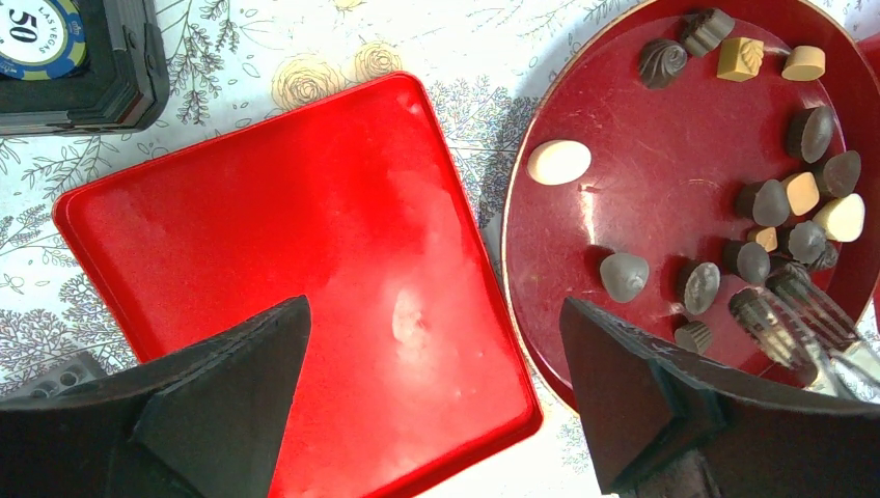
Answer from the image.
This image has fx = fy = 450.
To push the blue-edged poker chip at (40,23) out of the shot without it ever being centred, should the camera turn left or right? right
Suppose I flip the picture like a mirror. Where does the blue-edged poker chip at (40,23) land relative to the red lid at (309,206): right or left? right
Does the red lid fail to be farther from the camera than the blue-edged poker chip at (40,23)? no
In a left-right flipped copy of this image, is the gripper to the left or right of the red lid? left
Relative to the blue-edged poker chip at (40,23), does the red lid belong to the background or the foreground of the shot? the background
